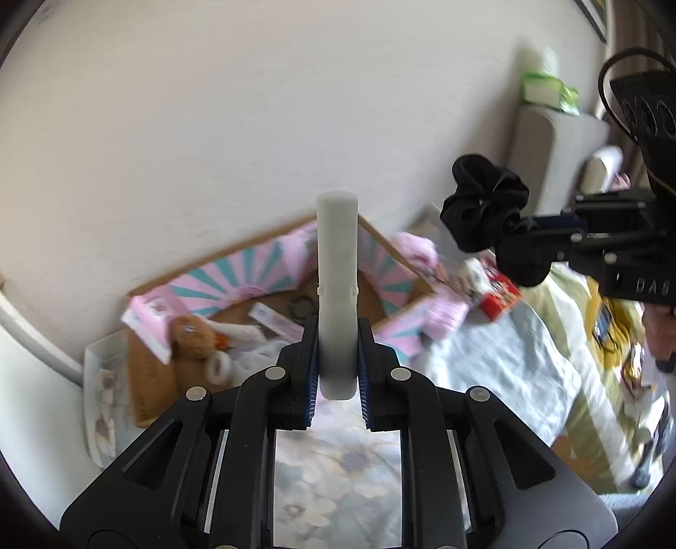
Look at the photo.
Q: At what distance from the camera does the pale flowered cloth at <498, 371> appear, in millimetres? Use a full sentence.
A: In this image, the depth of the pale flowered cloth at <498, 371> is roughly 267 mm.
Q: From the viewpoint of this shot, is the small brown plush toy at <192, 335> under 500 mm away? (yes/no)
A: yes
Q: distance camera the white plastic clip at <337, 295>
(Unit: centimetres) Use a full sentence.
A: In this image, the depth of the white plastic clip at <337, 295> is roughly 10.0 cm.
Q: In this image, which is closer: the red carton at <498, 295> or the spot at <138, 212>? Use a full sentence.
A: Of the red carton at <498, 295> and the spot at <138, 212>, the one in front from the camera's view is the spot at <138, 212>.
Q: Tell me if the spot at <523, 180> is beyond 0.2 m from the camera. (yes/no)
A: yes
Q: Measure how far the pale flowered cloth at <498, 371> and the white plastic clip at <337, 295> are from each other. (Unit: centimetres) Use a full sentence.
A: The distance from the pale flowered cloth at <498, 371> to the white plastic clip at <337, 295> is 29.3 cm.
